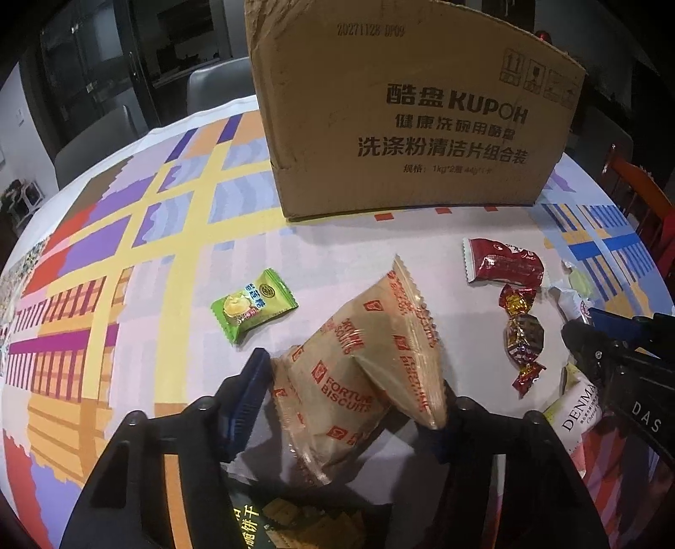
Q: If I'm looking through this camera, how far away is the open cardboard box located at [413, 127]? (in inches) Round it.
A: The depth is 5 inches.
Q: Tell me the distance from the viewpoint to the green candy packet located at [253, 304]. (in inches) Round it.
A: Its depth is about 5 inches.
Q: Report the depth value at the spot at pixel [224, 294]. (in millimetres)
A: The depth is 152 millimetres.
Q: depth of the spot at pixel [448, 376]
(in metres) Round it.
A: Around 0.12 metres.
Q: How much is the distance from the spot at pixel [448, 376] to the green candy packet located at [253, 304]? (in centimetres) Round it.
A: The distance is about 11 centimetres.
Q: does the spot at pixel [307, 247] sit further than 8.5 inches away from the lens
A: no
